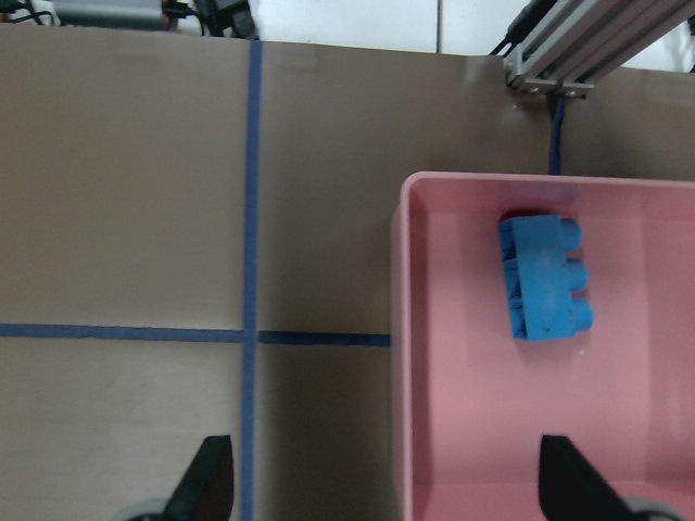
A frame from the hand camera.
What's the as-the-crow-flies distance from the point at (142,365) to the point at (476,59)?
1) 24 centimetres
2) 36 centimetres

2) 36 centimetres

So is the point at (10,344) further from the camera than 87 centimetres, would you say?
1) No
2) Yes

1) No

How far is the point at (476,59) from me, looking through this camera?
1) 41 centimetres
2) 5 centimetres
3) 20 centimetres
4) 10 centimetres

1) 41 centimetres

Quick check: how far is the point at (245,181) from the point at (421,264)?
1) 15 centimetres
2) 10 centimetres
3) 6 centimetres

1) 15 centimetres

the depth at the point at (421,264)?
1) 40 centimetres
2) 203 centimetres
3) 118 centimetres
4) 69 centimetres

1) 40 centimetres

